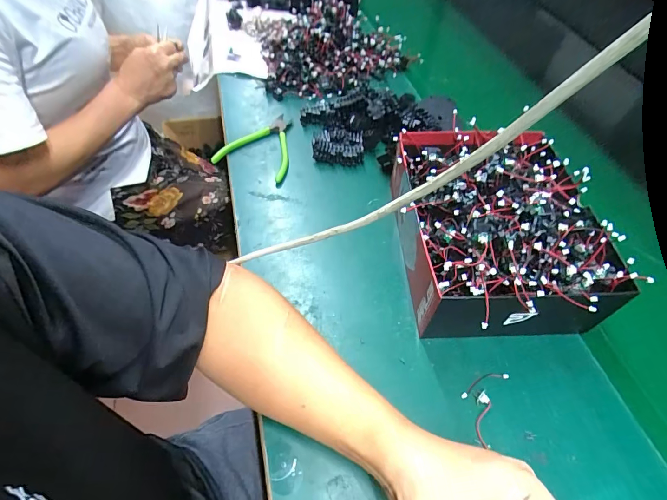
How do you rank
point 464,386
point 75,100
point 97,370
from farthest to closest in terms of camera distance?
point 75,100 > point 464,386 > point 97,370

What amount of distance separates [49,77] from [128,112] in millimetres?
116

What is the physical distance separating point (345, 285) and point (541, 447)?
24.3 centimetres

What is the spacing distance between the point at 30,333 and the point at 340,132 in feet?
1.48

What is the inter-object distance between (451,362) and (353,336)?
105mm

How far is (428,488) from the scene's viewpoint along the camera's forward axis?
0.794 feet

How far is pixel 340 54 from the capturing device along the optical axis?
2.087ft

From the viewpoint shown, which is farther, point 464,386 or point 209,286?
point 464,386

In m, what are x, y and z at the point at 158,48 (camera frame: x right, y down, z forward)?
(-0.273, -0.313, 0.579)

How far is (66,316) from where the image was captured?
0.749 feet

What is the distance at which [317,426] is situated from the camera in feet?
0.97

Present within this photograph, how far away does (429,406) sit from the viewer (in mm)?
355

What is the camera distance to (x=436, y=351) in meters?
0.39

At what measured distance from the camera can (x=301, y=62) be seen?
62.6 cm

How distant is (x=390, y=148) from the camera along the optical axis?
531mm

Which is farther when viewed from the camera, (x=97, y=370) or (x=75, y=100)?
(x=75, y=100)

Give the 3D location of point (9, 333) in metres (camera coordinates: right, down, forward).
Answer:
(-0.169, 0.043, 0.194)

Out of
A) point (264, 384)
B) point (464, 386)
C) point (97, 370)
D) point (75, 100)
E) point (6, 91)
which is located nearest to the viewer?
point (97, 370)

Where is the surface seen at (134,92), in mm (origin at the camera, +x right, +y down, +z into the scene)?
(-310, -245, 580)

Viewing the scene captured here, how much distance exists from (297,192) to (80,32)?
38.3 centimetres

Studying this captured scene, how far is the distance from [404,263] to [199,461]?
13.75 inches

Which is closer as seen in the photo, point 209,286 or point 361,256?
point 209,286

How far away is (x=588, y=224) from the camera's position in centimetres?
34.8
